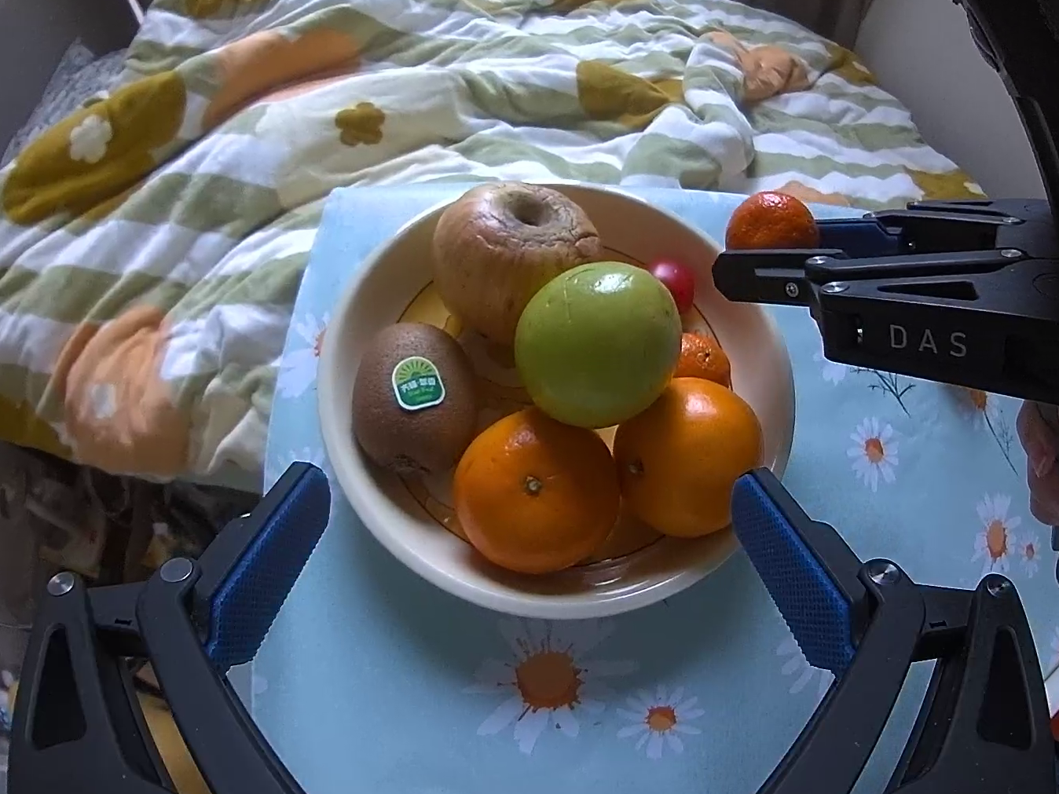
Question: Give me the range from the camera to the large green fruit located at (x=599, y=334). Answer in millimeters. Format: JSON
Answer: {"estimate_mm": 138}

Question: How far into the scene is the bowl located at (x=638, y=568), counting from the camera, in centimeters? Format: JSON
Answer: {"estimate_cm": 16.1}

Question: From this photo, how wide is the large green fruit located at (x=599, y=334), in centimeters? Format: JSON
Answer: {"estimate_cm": 5.2}

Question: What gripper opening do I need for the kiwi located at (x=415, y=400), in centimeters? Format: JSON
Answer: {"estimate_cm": 4.8}

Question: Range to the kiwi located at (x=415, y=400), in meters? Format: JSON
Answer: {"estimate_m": 0.168}

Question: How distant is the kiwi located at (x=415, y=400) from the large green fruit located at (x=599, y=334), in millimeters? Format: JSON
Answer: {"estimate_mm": 72}

